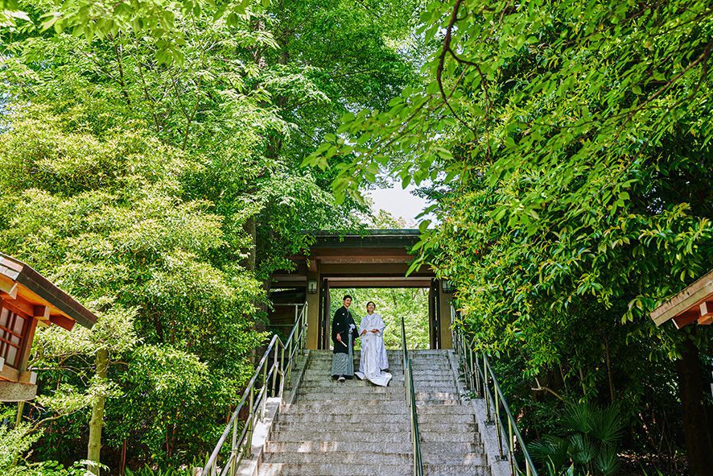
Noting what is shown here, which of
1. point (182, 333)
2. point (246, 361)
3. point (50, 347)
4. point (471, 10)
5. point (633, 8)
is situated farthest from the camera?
point (246, 361)

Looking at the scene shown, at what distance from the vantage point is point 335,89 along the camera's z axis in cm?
1126

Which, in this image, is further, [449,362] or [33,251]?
[449,362]

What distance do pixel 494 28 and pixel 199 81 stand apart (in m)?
6.04

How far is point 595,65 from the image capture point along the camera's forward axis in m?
4.54

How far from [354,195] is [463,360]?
787cm

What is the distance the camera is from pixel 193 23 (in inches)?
342

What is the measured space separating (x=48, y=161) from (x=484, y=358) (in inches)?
247

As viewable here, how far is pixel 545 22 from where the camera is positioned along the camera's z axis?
4323mm

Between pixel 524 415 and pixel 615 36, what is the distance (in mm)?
6847

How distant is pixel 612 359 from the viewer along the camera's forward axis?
7679 mm

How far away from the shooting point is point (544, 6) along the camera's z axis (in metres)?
5.30

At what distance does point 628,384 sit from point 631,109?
5.16 meters

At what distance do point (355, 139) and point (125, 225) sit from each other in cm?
469

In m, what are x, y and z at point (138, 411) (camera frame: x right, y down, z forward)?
(-2.64, 2.09, 7.13)

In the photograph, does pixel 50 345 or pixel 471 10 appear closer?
pixel 471 10

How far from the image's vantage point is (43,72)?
8.84m

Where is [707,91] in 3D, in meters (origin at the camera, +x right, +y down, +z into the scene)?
(2.61, -1.09, 4.33)

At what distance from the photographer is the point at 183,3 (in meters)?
3.45

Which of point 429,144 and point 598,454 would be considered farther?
point 598,454

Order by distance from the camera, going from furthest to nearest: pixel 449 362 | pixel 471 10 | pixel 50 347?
pixel 449 362 > pixel 50 347 > pixel 471 10

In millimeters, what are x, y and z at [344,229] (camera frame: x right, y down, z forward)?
(-241, -172, 11448)

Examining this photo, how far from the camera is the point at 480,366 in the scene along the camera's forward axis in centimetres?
958
